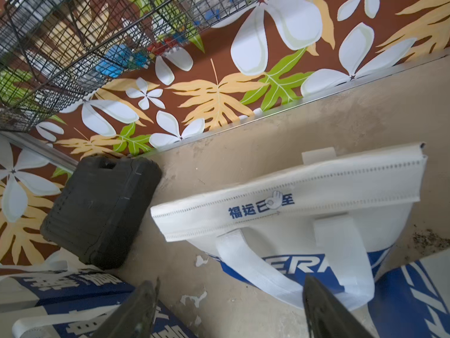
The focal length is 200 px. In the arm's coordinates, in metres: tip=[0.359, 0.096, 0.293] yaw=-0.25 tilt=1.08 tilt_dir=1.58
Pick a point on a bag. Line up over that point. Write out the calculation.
Bag: pixel (333, 208)
Where the gripper would land: (285, 302)
Gap right in the image ≈ 0.056 m
Gap up in the image ≈ 0.050 m
Image right, in the arm's axes = (cos(yaw), sin(yaw)) = (cos(-0.25), sin(-0.25)) = (0.969, -0.247)
Image up, in the arm's axes = (-sin(yaw), cos(yaw)) = (0.247, 0.969)
Move = gap right × image right + gap up × image up = 0.056 × (0.969, -0.247) + 0.050 × (0.247, 0.969) = (0.067, 0.035) m
Goal = tip + move = (0.359, 0.096) + (0.067, 0.035) = (0.426, 0.131) m
Length of the move = √(0.067² + 0.035²) = 0.076 m
Lined up before moving (within 0.02 m)? 0.076 ≥ 0.02, so no
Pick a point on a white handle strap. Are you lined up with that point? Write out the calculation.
White handle strap: pixel (29, 331)
Where the gripper would land: (285, 302)
Gap right in the image ≈ -0.263 m
Gap up in the image ≈ -0.028 m
Image right, in the arm's axes = (cos(yaw), sin(yaw)) = (cos(-0.25), sin(-0.25)) = (0.969, -0.247)
Image up, in the arm's axes = (-sin(yaw), cos(yaw)) = (0.247, 0.969)
Move = gap right × image right + gap up × image up = -0.263 × (0.969, -0.247) + (-0.028) × (0.247, 0.969) = (-0.262, 0.038) m
Goal = tip + move = (0.359, 0.096) + (-0.262, 0.038) = (0.097, 0.134) m
Length of the move = √((-0.262)² + 0.038²) = 0.265 m
Lined up (within 0.02 m)? 0.265 ≥ 0.02, so no
